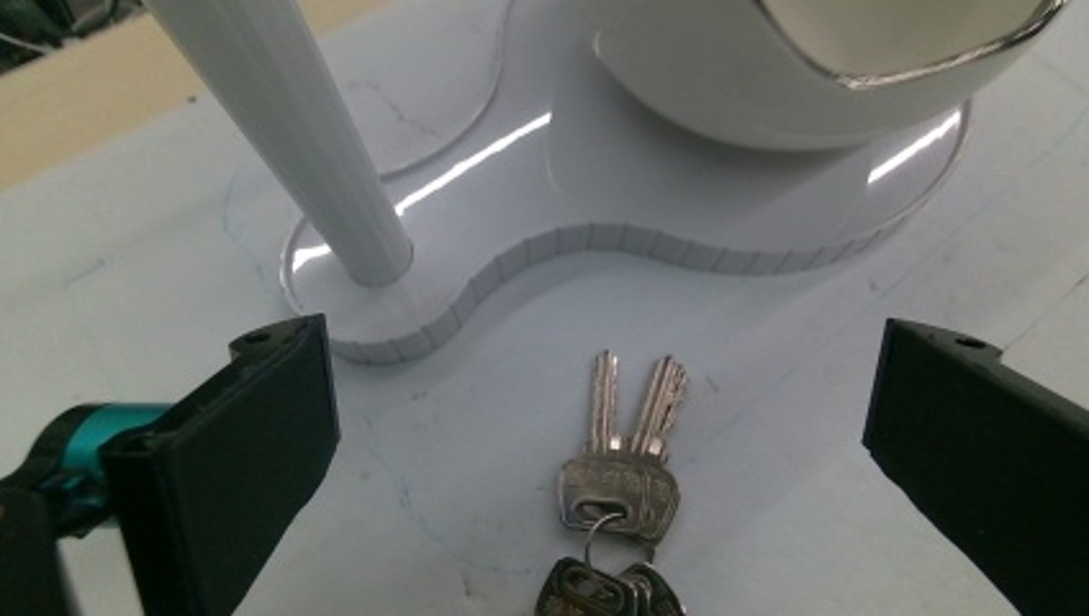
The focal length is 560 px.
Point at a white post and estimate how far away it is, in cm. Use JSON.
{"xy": [242, 39], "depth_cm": 8.8}
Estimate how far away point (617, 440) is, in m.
0.160
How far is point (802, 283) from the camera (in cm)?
18.1
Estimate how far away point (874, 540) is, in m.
0.152
